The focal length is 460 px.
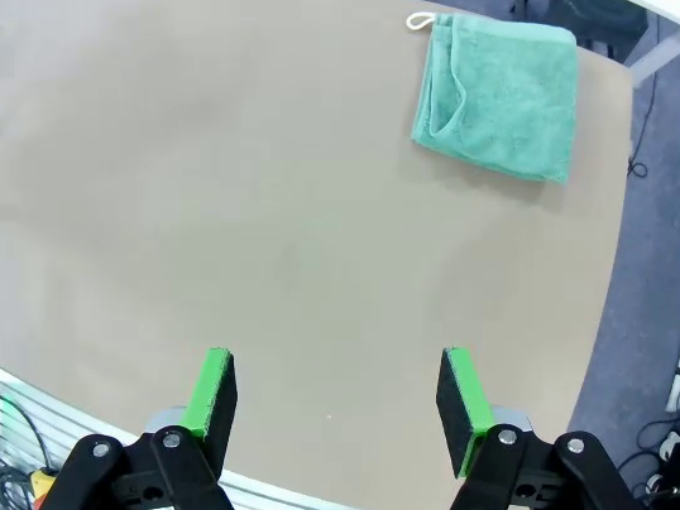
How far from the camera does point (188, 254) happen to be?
0.50 m

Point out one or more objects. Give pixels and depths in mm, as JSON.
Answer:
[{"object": "folded mint green towel", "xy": [501, 94], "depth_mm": 452}]

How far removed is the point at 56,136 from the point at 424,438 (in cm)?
59.9

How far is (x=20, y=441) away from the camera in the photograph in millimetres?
661

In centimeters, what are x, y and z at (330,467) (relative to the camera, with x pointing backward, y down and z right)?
(-48.1, 24.1, -0.9)

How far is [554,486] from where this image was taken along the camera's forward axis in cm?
8.8

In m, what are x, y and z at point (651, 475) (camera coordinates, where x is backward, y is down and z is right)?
(-1.281, 0.817, 1.165)

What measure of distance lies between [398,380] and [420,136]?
260 mm

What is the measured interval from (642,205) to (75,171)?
1.59 metres

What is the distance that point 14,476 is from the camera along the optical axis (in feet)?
2.07

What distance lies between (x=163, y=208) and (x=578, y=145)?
487 mm

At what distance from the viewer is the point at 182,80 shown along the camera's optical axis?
50.8 cm

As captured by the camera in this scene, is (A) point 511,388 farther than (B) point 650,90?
No

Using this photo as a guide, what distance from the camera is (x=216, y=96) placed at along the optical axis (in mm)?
504

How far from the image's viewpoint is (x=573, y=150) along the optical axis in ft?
1.55

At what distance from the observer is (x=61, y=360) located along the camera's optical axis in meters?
0.51

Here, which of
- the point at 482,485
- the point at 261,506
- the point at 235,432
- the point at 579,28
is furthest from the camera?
the point at 579,28

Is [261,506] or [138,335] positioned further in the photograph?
[261,506]
